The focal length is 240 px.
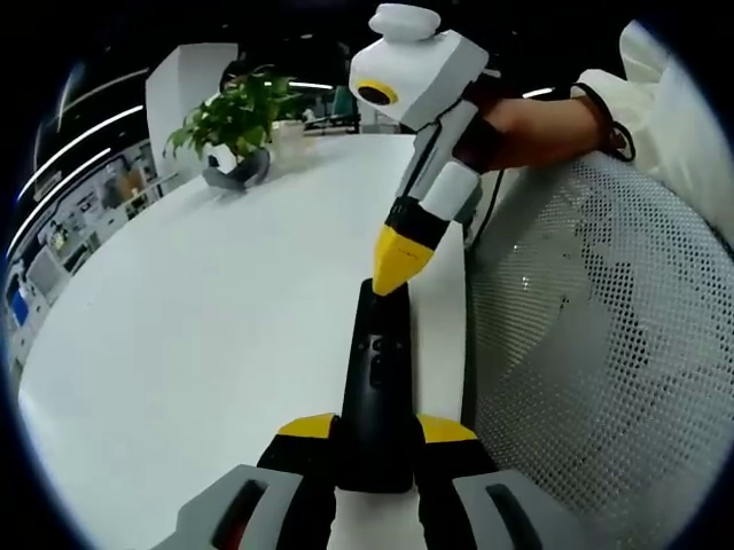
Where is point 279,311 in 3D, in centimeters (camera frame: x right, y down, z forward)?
(-8.2, 1.3, 18.8)

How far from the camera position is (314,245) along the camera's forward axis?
10.22 inches

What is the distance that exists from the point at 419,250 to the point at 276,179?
520 mm

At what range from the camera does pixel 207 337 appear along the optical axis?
0.540 feet

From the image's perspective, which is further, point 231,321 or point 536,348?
point 231,321

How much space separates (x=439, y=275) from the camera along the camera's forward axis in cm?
21.7

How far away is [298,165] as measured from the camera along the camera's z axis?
0.554 meters

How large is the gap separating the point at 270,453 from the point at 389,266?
0.390 ft

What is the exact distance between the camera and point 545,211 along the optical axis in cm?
14.3

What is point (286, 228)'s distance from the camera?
0.968 ft

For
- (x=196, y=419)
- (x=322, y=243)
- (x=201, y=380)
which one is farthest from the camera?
(x=322, y=243)

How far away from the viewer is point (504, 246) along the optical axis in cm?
18.6

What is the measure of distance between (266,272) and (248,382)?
0.405 ft

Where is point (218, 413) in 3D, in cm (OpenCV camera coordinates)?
(-10.6, 7.8, 12.0)

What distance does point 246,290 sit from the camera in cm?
20.7

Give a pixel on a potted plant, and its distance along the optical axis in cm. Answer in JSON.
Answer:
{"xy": [239, 124], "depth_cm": 39.9}

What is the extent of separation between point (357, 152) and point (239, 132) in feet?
1.304

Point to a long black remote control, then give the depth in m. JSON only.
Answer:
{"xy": [375, 384], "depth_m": 0.119}

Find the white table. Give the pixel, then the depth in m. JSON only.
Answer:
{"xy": [207, 311], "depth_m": 0.187}
